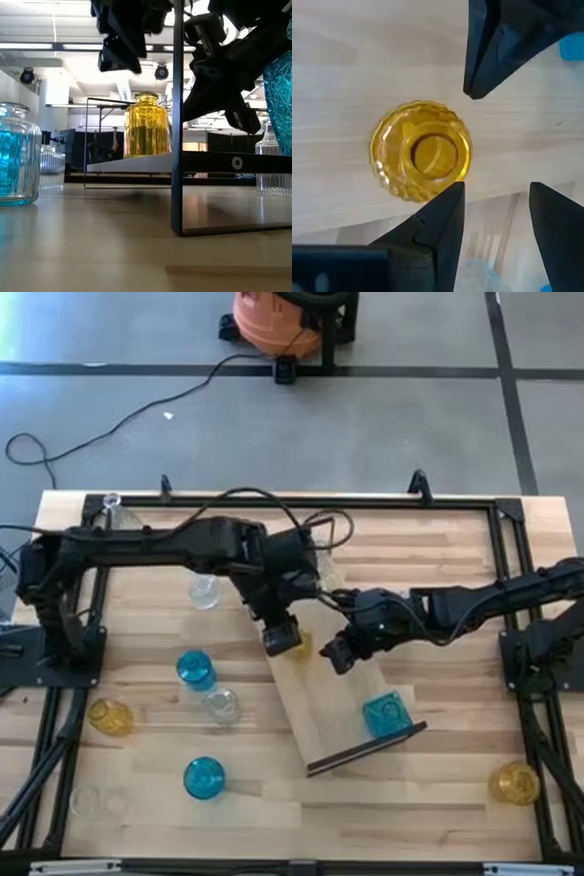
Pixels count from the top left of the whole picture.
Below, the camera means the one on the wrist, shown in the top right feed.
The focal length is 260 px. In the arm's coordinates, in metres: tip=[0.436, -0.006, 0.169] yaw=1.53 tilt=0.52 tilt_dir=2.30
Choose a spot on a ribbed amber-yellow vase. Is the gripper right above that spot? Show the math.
Ribbed amber-yellow vase: at (421, 160)
Spot straight below the gripper: (433, 170)
Offset right in the picture ~ -0.027 m
Offset up in the picture ~ 0.013 m
Picture right, in the arm's axes = (cos(yaw), sin(yaw)) = (cos(1.53), sin(1.53)) = (0.041, 0.999)
Picture up, in the arm's axes = (-sin(yaw), cos(yaw)) = (-0.999, 0.041)
Move = offset right * picture right + offset up * picture up = -0.027 * (0.041, 0.999) + 0.013 * (-0.999, 0.041) = (-0.014, -0.026) m
New position = tip + move = (0.436, -0.006) + (-0.014, -0.026) = (0.422, -0.032) m
Distance to move = sqrt((-0.014)**2 + (-0.026)**2) = 0.030 m
Lined up (within 0.02 m)? 0.030 >= 0.02, so no
